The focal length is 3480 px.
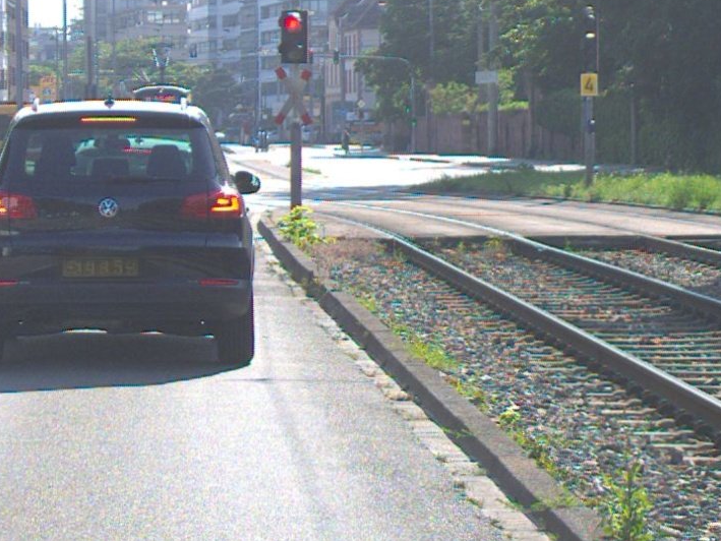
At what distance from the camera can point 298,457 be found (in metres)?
15.5

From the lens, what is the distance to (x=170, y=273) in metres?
21.0

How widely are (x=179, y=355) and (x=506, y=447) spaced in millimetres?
6921

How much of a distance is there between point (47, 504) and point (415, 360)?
884 centimetres

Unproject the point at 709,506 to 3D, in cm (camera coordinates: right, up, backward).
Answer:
(136, -91, -1367)

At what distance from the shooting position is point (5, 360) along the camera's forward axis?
21617mm

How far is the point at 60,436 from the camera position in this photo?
1651cm

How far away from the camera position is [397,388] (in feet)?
64.8

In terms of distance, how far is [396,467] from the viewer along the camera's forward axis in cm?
1513

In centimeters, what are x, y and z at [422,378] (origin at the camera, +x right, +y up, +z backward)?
(36, -63, -2066)

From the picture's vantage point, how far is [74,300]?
2084 cm

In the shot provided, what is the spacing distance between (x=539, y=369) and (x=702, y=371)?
1.00 metres

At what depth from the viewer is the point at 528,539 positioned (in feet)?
40.9

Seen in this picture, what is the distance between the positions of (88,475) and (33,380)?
215 inches

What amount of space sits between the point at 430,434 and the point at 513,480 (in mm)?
2264

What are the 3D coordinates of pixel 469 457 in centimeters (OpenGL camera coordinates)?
(49, -84, -1587)

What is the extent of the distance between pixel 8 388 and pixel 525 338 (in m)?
6.11

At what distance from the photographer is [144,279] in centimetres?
2062
